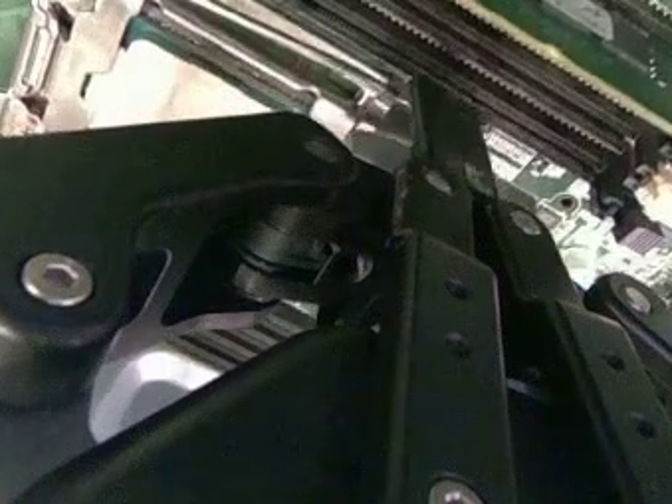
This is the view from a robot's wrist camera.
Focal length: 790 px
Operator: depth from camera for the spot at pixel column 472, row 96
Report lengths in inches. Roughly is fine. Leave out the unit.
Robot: 6
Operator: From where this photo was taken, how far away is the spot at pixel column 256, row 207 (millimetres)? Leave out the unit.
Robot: 108
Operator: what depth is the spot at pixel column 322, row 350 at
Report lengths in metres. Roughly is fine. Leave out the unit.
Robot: 0.09
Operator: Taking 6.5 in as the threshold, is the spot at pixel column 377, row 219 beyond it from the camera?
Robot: No.
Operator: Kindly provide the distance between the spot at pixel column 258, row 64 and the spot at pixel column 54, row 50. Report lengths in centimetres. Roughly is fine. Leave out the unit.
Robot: 5
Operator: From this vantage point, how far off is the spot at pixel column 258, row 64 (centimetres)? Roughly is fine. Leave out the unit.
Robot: 16
